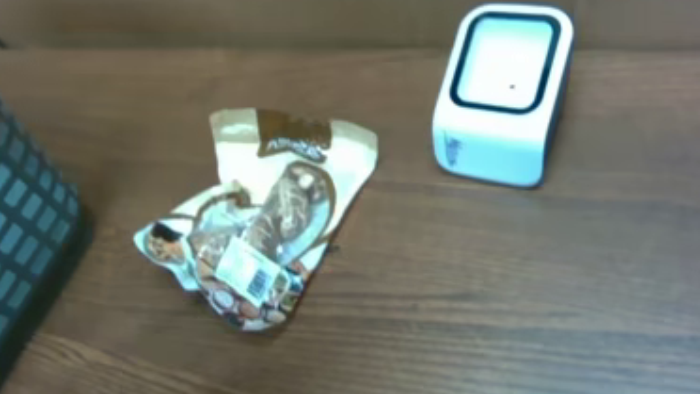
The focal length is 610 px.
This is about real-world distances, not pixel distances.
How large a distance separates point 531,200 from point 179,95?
0.419 metres

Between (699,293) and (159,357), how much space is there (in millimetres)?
423

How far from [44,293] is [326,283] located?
0.924 feet

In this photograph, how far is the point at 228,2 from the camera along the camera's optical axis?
2.227ft

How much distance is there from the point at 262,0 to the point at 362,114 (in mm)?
174

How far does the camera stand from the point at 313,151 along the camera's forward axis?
1.831ft

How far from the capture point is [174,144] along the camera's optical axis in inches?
26.21

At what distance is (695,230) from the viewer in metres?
0.459

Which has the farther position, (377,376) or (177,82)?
(177,82)

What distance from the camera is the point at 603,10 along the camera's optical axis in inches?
21.34

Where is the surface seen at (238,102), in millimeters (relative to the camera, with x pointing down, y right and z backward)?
(-104, -125, -673)

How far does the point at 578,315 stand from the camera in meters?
0.448

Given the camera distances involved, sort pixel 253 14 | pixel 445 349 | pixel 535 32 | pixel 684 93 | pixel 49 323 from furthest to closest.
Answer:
pixel 253 14, pixel 49 323, pixel 684 93, pixel 535 32, pixel 445 349

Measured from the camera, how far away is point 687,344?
1.375ft

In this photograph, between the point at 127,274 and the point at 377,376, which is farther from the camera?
the point at 127,274

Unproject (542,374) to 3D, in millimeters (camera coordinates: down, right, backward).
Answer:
(123, 133, -432)

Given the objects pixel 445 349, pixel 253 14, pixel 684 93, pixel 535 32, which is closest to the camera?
pixel 445 349

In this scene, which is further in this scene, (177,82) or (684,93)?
(177,82)

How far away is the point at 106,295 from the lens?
22.68 inches

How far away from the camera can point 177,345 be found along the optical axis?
20.60 inches

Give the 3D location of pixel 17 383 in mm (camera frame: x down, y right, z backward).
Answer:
(177, -316, -547)

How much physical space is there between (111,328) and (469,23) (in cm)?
41.8

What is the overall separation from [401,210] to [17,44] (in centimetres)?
71.5
